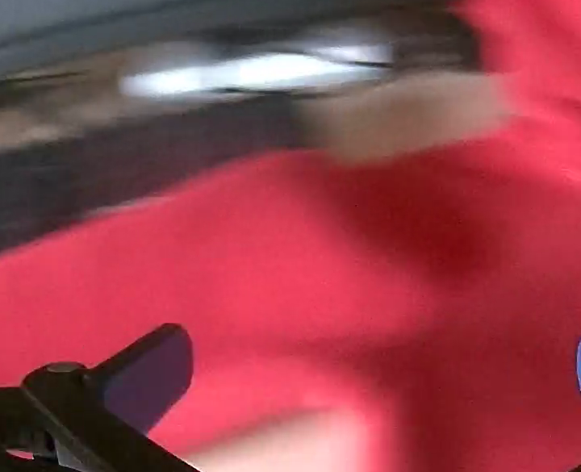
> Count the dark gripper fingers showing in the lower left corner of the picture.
There is one dark gripper finger in that corner.
> Give me the range from the camera to the spot at (381, 264). I need it in centimeters.
26.4 centimeters
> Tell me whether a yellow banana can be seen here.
No, there's no banana in view.
> Please report the distance between the lens and point (554, 244). I need it in centimeters.
27.2 centimeters
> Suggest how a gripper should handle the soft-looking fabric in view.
Pinch a loose fold gently and lift slowly.
